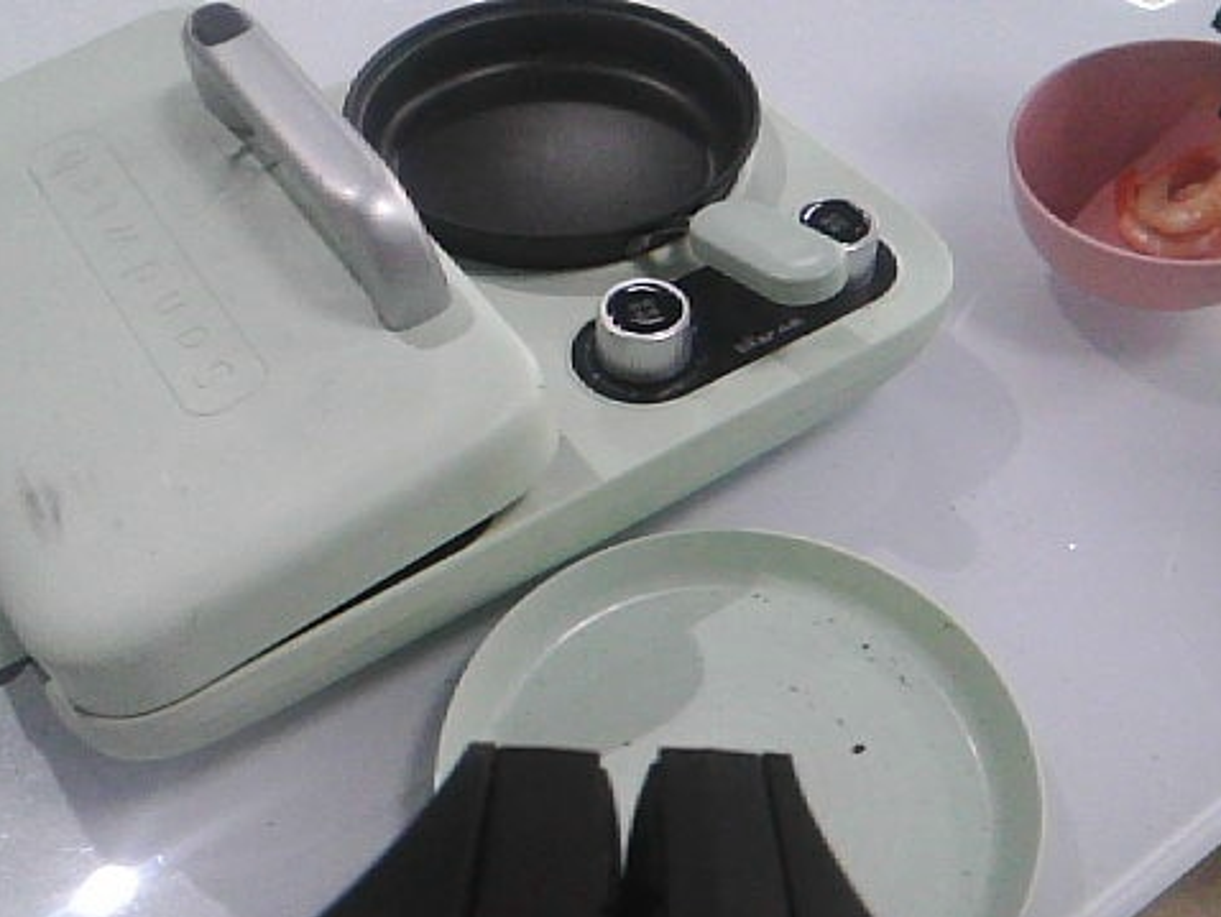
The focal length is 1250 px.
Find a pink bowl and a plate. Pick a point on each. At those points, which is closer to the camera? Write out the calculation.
Pink bowl: pixel (1114, 103), depth ≈ 53.3 cm
Plate: pixel (698, 639), depth ≈ 43.2 cm
Compare the depths: 43.2 < 53.3
Closer to the camera: plate
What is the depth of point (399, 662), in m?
0.431
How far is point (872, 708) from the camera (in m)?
0.415
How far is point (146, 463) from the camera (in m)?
0.353
